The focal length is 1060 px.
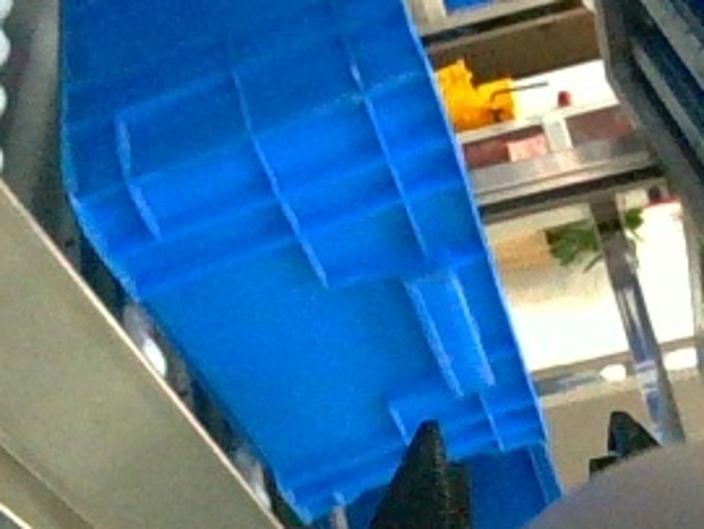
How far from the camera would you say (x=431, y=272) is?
0.477 m

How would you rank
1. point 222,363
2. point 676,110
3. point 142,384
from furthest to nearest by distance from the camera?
point 676,110, point 222,363, point 142,384

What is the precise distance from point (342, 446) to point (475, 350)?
0.350 feet

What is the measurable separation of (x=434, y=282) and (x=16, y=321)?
0.616 ft

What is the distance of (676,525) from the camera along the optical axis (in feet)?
0.265

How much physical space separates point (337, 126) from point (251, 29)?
0.067 m

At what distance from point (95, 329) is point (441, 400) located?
22.7 cm

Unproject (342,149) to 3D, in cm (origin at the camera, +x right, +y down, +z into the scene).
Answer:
(-0.3, -4.8, 43.7)

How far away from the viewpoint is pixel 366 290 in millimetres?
501

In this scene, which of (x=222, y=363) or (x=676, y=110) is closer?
(x=222, y=363)

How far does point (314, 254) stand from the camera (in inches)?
18.70

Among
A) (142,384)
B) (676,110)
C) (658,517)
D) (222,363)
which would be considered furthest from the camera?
(676,110)

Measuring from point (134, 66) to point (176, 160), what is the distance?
2.38 inches

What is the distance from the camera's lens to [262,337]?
1.685ft

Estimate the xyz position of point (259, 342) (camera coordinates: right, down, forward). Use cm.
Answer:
(-4.4, 3.8, 51.6)

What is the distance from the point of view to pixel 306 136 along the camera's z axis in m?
0.431

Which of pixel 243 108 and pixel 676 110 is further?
pixel 676 110

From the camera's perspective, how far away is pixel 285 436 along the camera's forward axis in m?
0.571

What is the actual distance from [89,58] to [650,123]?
109.5 centimetres

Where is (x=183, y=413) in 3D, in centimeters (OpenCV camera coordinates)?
(-6.8, 6.1, 44.1)

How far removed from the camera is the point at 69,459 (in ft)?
1.485

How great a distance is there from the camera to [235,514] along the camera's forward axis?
0.505 meters
